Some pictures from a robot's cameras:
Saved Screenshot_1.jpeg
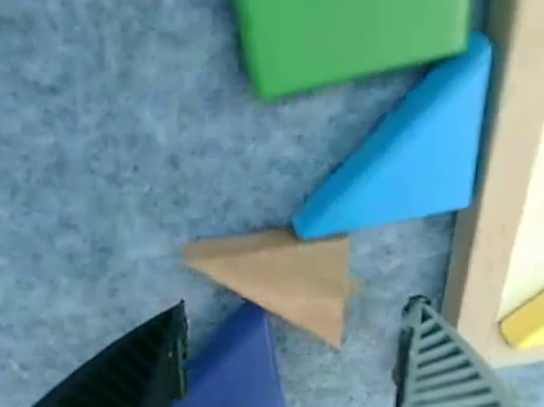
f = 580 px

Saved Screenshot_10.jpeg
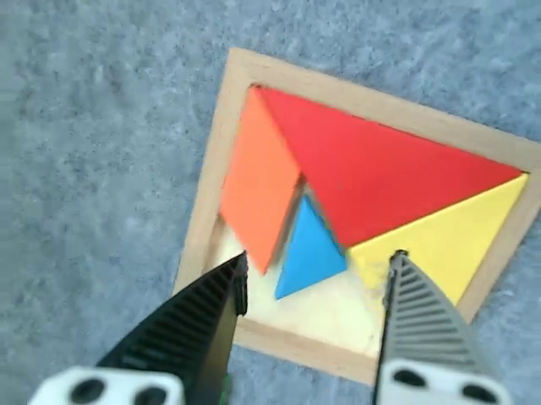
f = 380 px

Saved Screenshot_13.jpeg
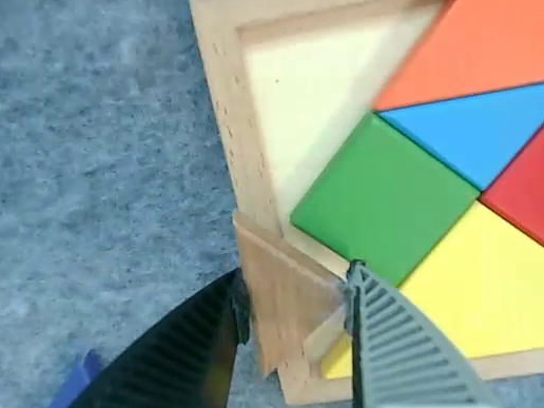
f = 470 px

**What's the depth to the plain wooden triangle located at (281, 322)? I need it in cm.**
11.9

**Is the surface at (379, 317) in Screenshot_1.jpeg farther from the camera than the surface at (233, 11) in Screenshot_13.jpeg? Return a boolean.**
True

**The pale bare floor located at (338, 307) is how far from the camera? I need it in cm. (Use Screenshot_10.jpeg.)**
16.6

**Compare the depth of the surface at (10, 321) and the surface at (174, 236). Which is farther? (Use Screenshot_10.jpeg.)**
surface at (10, 321)

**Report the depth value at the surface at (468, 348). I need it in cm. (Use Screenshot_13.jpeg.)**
13.3

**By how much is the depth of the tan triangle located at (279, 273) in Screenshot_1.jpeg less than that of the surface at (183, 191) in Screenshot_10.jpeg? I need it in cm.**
3.7

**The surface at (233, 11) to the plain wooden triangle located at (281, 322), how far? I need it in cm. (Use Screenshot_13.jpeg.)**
7.4

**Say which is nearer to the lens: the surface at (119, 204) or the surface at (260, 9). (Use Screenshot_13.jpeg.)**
surface at (260, 9)

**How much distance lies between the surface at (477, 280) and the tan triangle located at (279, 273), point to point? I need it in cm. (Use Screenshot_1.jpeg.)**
4.4

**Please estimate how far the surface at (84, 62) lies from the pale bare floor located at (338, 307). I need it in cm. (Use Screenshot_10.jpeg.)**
13.9

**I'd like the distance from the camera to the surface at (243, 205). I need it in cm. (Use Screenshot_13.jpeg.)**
12.4

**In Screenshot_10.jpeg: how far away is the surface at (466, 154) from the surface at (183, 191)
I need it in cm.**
10.5

